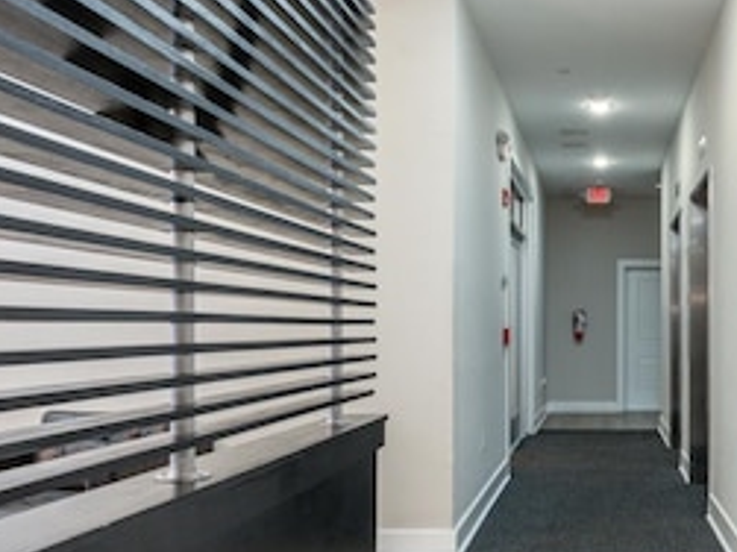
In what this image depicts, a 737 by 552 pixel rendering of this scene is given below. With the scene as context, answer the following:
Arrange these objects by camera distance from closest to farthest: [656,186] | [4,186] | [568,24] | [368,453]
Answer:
[4,186] < [368,453] < [568,24] < [656,186]

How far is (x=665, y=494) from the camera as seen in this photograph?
18.2 ft

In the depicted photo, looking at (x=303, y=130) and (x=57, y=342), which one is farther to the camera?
(x=57, y=342)

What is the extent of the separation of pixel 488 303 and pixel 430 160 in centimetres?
136

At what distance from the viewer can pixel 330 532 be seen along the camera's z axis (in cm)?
237

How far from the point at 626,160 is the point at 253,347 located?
7.46 meters

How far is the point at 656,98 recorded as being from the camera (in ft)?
20.7

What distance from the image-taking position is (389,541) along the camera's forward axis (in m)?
4.32

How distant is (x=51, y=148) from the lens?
1239mm

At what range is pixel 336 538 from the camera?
242 centimetres

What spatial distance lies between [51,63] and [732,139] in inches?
146

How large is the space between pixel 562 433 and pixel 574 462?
6.70 ft

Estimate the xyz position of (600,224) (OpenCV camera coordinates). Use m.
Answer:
(3.00, -0.67, 11.09)

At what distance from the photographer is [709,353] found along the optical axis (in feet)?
16.6

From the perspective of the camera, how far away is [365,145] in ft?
8.87

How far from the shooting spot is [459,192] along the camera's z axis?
448 cm

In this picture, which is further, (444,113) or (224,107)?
(444,113)

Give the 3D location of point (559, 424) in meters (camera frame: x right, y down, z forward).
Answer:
(2.20, 1.71, 9.92)

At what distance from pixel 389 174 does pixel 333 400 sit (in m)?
2.29

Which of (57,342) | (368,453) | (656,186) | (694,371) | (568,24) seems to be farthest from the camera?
(656,186)

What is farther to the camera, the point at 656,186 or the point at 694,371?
the point at 656,186

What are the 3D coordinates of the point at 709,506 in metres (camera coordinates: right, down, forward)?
(2.01, 1.38, 4.91)

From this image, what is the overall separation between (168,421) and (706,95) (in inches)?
181
